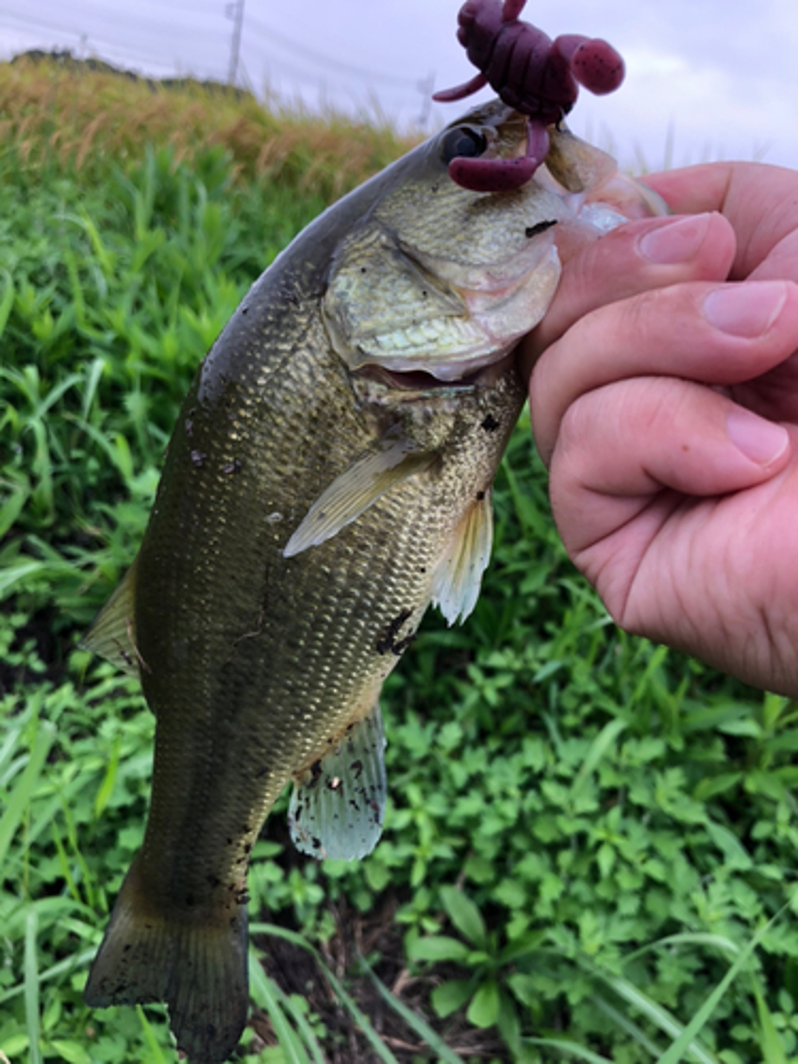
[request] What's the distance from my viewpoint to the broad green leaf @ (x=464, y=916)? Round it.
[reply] Around 64 centimetres
